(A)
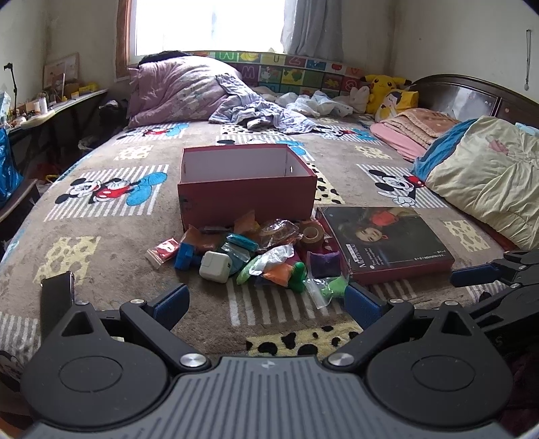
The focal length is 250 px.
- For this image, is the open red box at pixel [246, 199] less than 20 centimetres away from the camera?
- No.
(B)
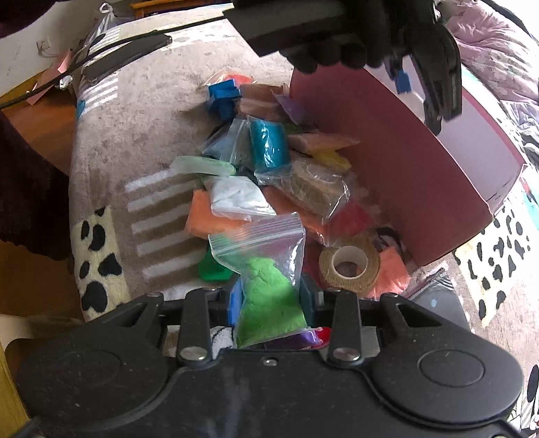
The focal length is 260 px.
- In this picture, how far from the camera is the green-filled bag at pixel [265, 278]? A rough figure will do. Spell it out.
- Thirteen centimetres.
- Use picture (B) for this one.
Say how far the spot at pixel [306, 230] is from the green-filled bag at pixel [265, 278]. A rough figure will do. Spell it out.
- Seven centimetres.
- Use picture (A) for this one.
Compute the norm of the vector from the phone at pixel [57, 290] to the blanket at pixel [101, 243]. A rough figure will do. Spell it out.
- Fourteen centimetres.
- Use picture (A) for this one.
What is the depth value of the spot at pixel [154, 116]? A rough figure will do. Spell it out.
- One hundred seventeen centimetres.
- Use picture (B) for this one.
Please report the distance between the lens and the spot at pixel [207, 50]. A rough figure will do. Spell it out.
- Thirty-six centimetres.
